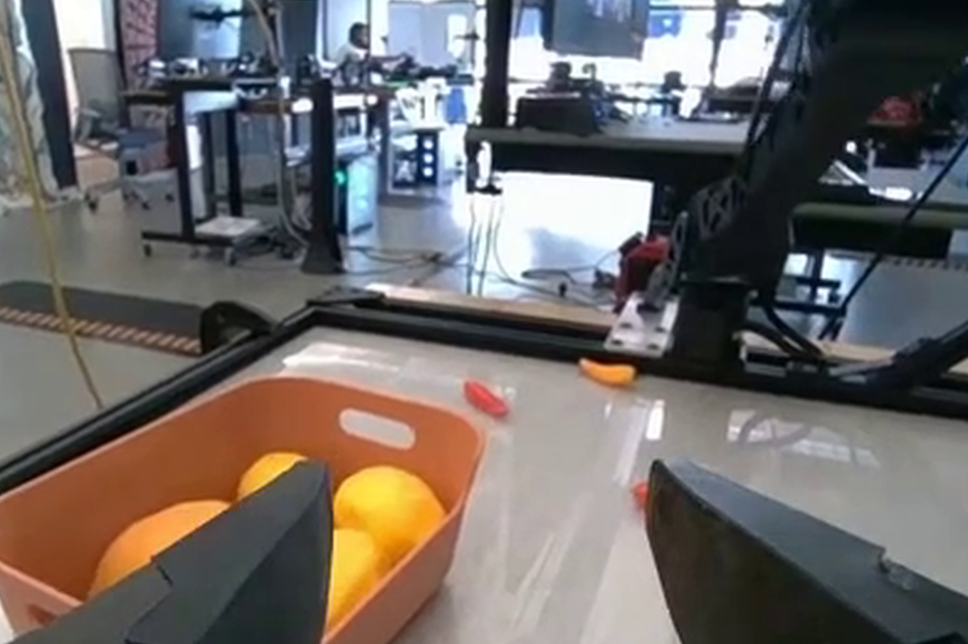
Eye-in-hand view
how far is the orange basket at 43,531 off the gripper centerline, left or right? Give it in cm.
16.9 centimeters to the left

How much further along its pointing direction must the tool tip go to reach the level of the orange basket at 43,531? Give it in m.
0.194 meters

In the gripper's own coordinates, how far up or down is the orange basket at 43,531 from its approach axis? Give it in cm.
12.2 centimeters down

